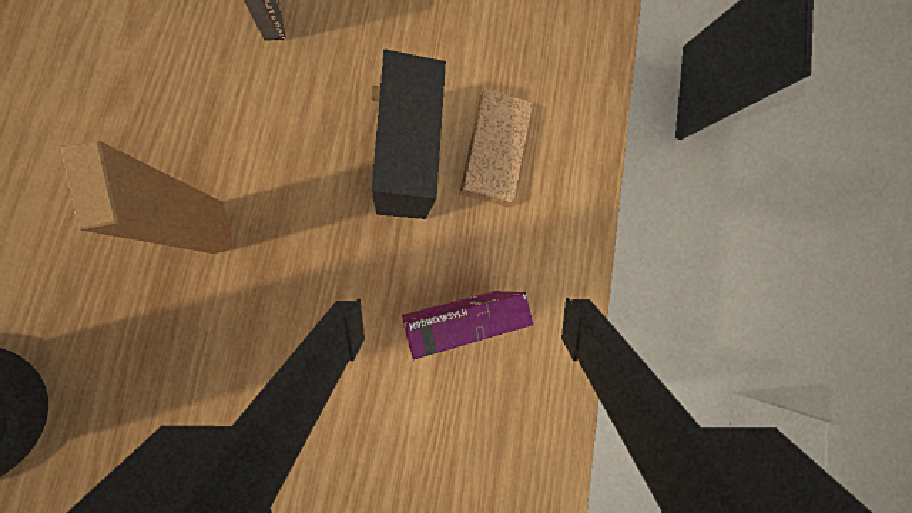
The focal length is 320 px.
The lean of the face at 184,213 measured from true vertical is 0°.
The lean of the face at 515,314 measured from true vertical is 90°.
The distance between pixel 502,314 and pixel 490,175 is 120mm.
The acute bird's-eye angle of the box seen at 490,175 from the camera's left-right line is 78°.
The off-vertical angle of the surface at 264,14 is 0°.
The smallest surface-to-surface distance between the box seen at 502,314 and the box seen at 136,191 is 133mm.
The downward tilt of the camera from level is 77°.
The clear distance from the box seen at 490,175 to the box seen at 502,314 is 75mm.
